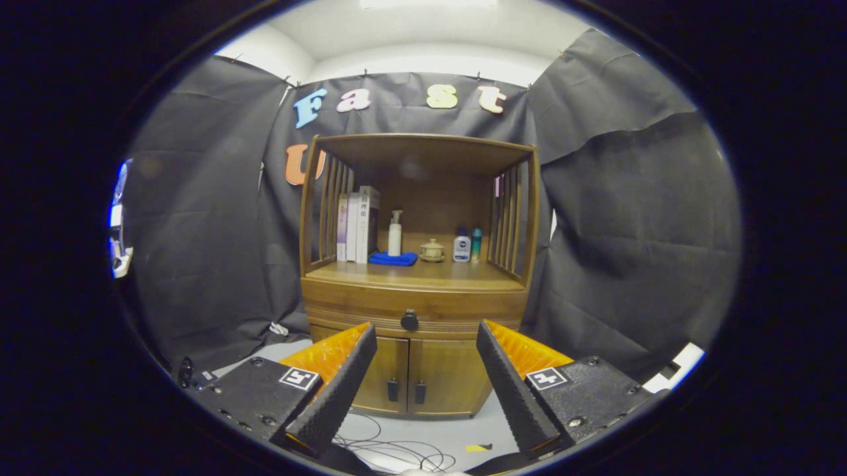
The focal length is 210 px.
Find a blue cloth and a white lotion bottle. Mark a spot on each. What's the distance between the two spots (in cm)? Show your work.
Blue cloth: at (380, 258), depth: about 66.6 cm
White lotion bottle: at (395, 230), depth: about 75.5 cm
Offset across the image: about 11.4 cm
Depth offset = 75.5 - 66.6 = 8.9 cm
Straight-line distance = sqrt(offset across the image^2 + depth offset^2) = sqrt(11.4^2 + 8.9^2) = 14.5 cm
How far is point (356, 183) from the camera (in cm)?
78.0
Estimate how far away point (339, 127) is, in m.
1.039
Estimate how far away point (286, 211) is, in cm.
105.9
